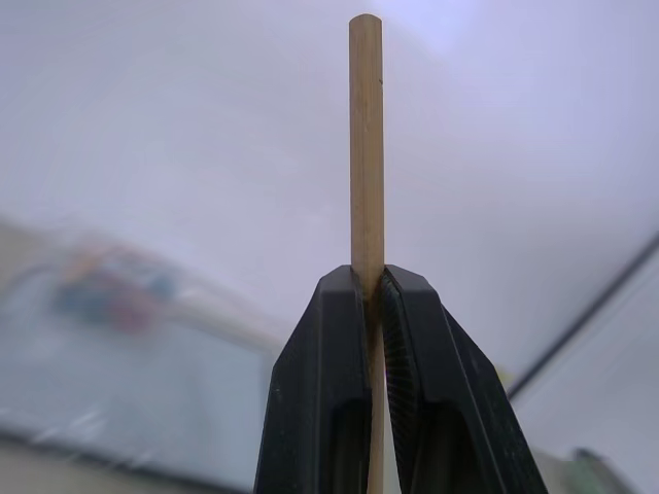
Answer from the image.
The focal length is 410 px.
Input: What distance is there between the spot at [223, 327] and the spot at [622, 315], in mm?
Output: About 864 millimeters
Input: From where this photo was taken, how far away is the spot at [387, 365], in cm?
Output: About 8.0 centimeters
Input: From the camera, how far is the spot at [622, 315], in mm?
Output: About 881 millimeters
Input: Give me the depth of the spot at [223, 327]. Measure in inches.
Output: About 19.3 inches
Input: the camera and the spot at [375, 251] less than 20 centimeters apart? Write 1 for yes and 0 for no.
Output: 1
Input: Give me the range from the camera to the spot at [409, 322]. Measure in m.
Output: About 0.071 meters
